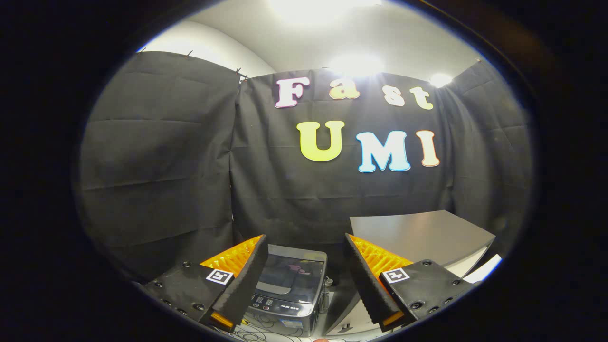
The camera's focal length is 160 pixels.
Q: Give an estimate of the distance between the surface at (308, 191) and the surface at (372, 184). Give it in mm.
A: roughly 428mm
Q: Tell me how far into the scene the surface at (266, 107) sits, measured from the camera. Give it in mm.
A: 1021mm or so.
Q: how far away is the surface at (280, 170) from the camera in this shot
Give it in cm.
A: Somewhere near 103.0cm.
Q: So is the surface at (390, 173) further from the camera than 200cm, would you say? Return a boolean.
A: False
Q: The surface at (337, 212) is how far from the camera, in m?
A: About 1.003m.
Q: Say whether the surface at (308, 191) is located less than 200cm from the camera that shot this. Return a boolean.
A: True
